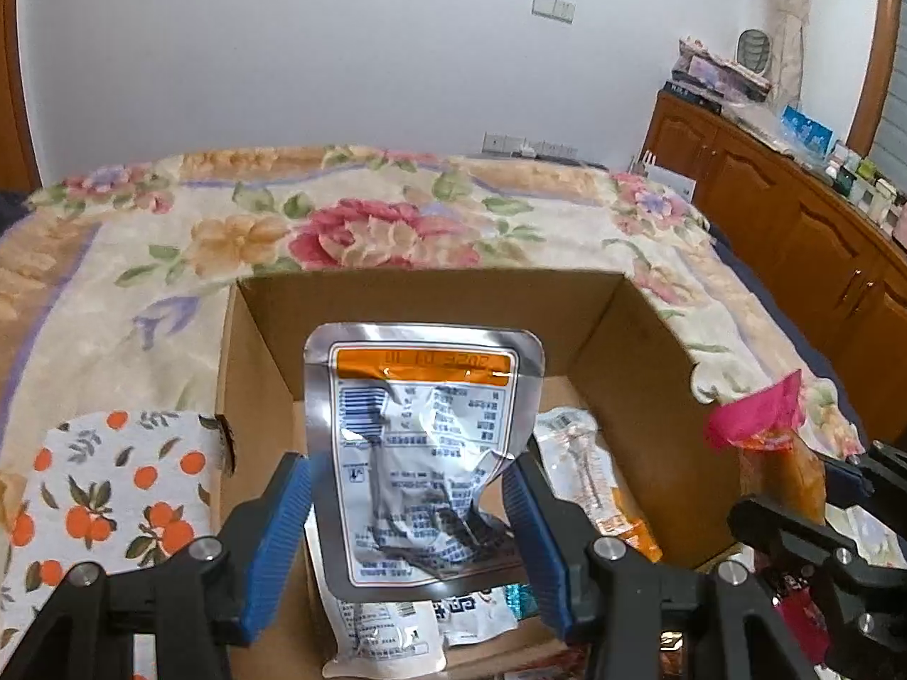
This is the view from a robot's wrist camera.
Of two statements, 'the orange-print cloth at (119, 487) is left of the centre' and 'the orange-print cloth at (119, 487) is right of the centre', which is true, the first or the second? The first.
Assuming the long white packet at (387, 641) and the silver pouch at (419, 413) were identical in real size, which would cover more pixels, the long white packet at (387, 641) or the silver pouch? The silver pouch.
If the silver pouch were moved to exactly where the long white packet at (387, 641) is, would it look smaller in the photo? Yes.
